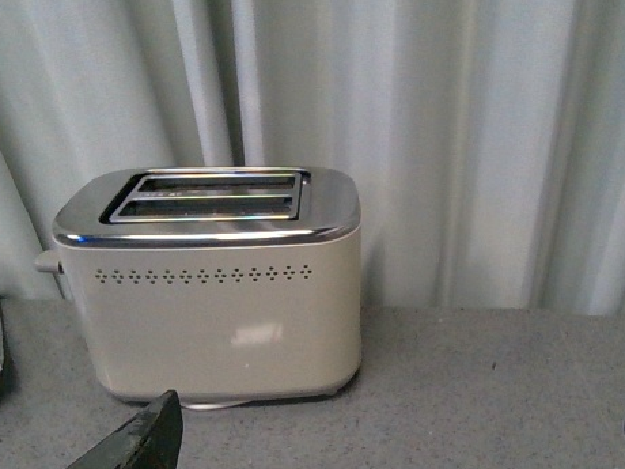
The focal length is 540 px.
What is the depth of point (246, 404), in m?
0.503
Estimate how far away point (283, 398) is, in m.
0.508
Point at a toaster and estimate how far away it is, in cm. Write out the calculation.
Location: (213, 278)
Endpoints: (70, 290), (359, 284)
Apparent size = √((359 − 70)² + (290 − 284)²) = 289 px
Real size ≈ 23.5 cm
Distance from the camera = focal length × real size ÷ apparent size = 540 × 23.5 ÷ 289 = 43.9 cm
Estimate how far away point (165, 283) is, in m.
0.420
